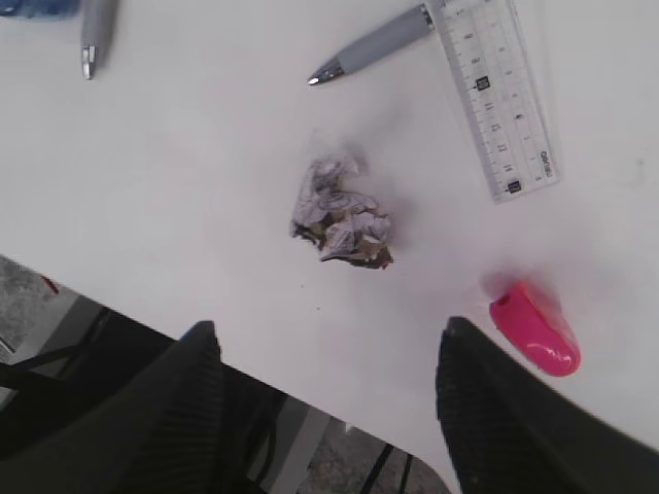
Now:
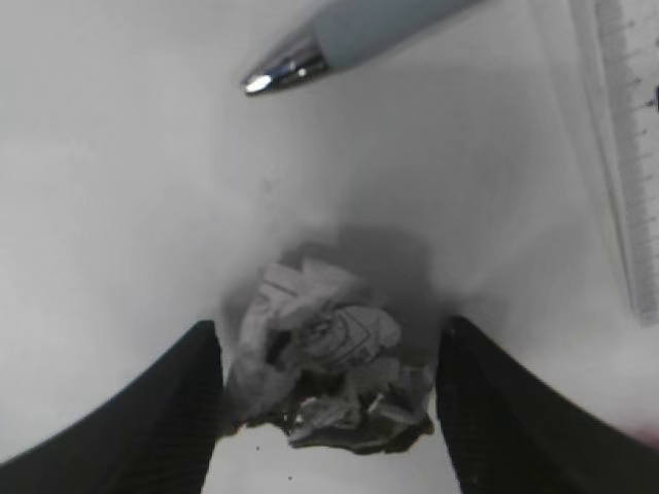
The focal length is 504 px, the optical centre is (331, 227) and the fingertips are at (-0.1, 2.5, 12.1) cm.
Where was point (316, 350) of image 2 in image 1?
[334, 204]
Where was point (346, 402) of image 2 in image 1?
[348, 227]
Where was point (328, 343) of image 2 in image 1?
[340, 202]
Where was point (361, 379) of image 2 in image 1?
[355, 222]
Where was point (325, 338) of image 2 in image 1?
[339, 200]
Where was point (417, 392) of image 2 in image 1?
[382, 230]
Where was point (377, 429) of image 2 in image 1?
[363, 249]
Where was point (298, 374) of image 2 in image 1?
[325, 212]
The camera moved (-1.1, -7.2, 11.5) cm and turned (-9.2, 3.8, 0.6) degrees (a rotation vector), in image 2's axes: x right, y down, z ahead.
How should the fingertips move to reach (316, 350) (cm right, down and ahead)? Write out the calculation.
Same point in image 1: (334, 204)
Lens distortion: small
With the camera's turn undone = (334, 204) rotated by (9.2, -3.8, -0.6) degrees = (300, 122)
Parallax in y = 122 - 350 = -228 px
Pixels from centre = 122 - 227 = -105 px
Depth = (focal length * move down - pixels from centre * move ahead) / parallax = (504 * (-7.2) - (-105) * 11.5) / (-228) = (-3628.8 - (-1207.5)) / (-228) = -2421.3 / (-228) = 10.6 cm
Right of the camera = (x - centre x) * depth / focal length = (316 - 331) * 10.6 / 504 = -0.3 cm
Down from the camera = (y - centre y) * depth / focal length = (350 - 227) * 10.6 / 504 = 2.6 cm
Offset = (right, down, depth) - fingertips = (-0.3, 2.6, 10.6) - (-0.1, 2.5, 12.1) = (-0.2, 0.1, -1.5) cm
Between the fingers? yes
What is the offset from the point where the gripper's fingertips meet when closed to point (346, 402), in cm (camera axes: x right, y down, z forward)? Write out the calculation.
Same point in image 1: (348, 227)
Lens distortion: small
With the camera's turn undone = (348, 227) rotated by (9.2, -3.8, -0.6) degrees = (314, 145)
Parallax in y = 145 - 402 = -257 px
Pixels from centre = 145 - 227 = -82 px
Depth = (focal length * move down - pixels from centre * move ahead) / parallax = (504 * (-7.2) - (-82) * 11.5) / (-257) = (-3628.8 - (-943)) / (-257) = -2685.8 / (-257) = 10.5 cm
Right of the camera = (x - centre x) * depth / focal length = (346 - 331) * 10.5 / 504 = 0.3 cm
Down from the camera = (y - centre y) * depth / focal length = (402 - 227) * 10.5 / 504 = 3.6 cm
Offset = (right, down, depth) - fingertips = (0.3, 3.6, 10.5) - (-0.1, 2.5, 12.1) = (0.4, 1.1, -1.6) cm
Between the fingers? yes
